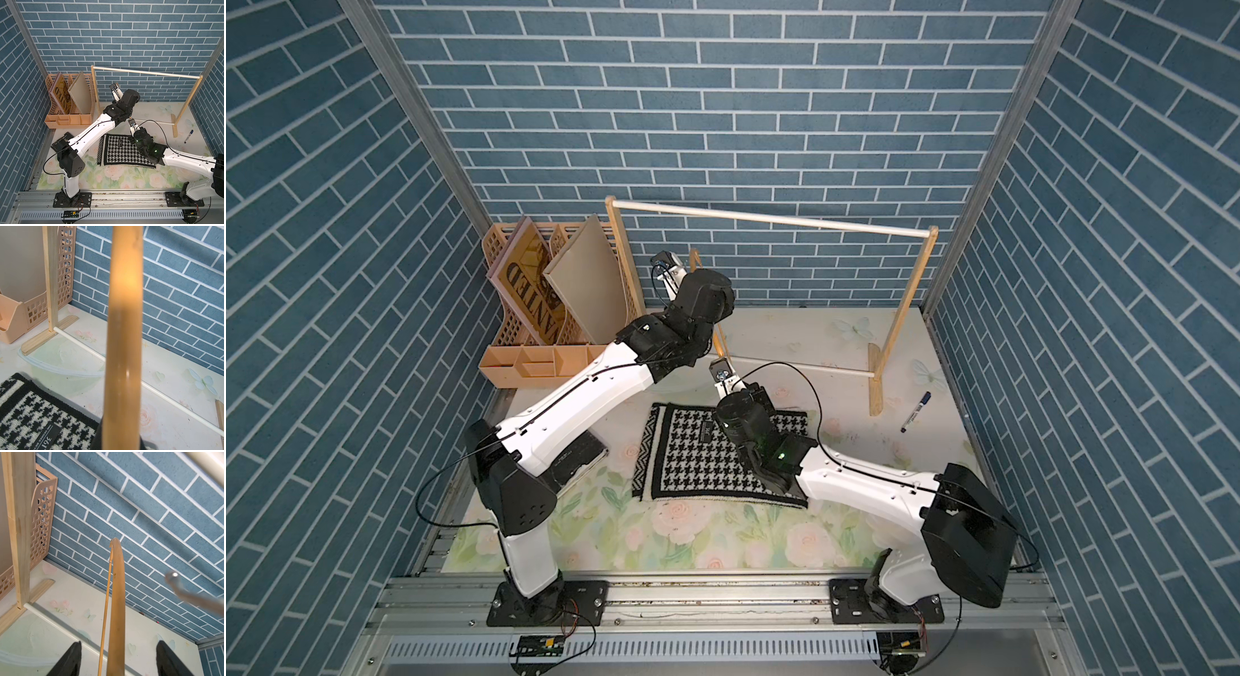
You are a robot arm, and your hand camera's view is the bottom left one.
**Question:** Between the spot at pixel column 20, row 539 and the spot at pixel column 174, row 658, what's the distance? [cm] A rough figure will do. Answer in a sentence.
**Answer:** I'd say 25 cm.

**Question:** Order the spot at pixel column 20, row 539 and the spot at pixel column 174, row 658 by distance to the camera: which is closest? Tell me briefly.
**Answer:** Closer: the spot at pixel column 174, row 658

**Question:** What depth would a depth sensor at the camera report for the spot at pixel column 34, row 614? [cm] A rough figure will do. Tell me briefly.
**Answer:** Depth: 38 cm.

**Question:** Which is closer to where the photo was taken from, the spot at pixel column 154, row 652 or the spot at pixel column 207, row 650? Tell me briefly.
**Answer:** Looks like the spot at pixel column 154, row 652.

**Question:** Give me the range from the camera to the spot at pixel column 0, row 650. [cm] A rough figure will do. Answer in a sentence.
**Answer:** It's about 30 cm away.

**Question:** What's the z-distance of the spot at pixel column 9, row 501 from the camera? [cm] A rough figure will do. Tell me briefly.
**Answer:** Close to 17 cm.

